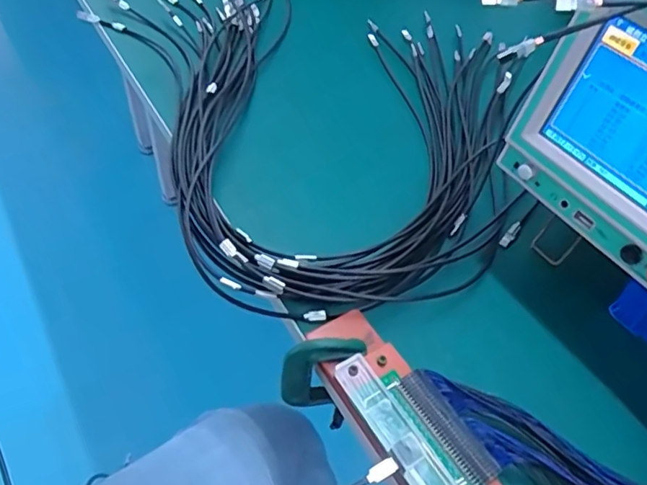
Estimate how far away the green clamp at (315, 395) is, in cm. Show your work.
Edge pixels: (361, 340), (332, 428)
True size ≈ 7.2 cm
Size in pixels = √((361 - 332)² + (428 - 340)²) = 93 px
Focal length ≈ 570 px
Distance = focal length × true size / size in pixels = 570 × 7.2 / 93 = 44.1 cm
